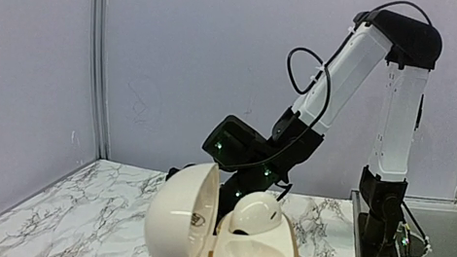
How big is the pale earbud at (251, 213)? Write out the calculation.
Physical size ≈ 1.5 cm
Endpoints: (232, 213), (281, 213)
Size in the image = 281 − 232 = 49 px
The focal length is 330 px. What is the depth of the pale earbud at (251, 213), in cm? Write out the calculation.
Depth = focal length × physical size / size in the image = 330 × 1.5 / 49 = 10.1 cm
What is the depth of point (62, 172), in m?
0.779
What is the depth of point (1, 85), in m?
0.566
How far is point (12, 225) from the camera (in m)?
0.517
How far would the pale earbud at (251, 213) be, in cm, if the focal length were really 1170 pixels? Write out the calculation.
Depth = focal length × physical size / size in the image = 1170 × 1.5 / 49 = 35.8 cm
